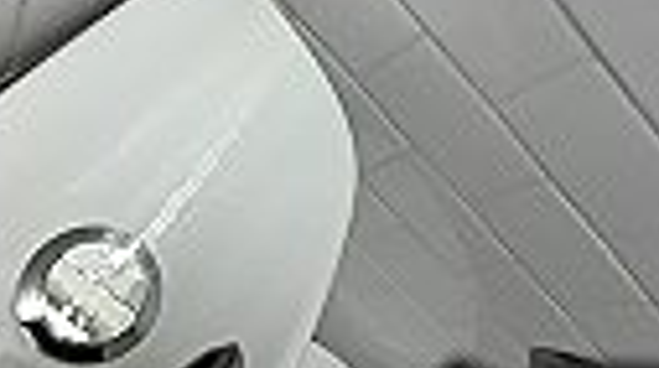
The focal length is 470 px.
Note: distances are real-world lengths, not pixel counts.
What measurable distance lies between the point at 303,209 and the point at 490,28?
0.18 meters

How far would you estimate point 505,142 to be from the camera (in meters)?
0.38

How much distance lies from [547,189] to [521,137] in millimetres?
52

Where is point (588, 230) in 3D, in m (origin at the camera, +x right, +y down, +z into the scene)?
(0.213, 0.038, 0.396)

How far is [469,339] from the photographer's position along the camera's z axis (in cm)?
56.4

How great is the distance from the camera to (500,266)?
1.537 ft

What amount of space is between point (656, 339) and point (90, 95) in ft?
1.62

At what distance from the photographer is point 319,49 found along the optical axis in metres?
0.41

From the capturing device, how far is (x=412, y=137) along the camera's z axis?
42.1 cm

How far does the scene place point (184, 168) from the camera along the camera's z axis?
0.828ft

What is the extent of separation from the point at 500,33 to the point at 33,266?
317 millimetres

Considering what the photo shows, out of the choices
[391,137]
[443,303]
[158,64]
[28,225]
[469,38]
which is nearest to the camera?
[28,225]

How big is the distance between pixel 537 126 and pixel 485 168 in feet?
0.19

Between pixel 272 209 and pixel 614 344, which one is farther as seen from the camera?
pixel 614 344

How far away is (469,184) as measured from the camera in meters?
0.42

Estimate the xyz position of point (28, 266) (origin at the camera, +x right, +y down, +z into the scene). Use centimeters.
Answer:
(-13.2, 3.6, 19.5)

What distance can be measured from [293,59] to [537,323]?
37.4 cm

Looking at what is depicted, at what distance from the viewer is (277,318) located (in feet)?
0.85

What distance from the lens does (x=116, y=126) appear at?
9.27 inches

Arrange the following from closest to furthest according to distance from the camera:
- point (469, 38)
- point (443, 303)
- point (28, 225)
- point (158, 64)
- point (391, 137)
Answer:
1. point (28, 225)
2. point (158, 64)
3. point (469, 38)
4. point (391, 137)
5. point (443, 303)

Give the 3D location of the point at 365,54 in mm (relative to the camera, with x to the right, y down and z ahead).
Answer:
(30, -109, 391)

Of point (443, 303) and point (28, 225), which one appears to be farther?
point (443, 303)

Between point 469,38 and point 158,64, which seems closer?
point 158,64
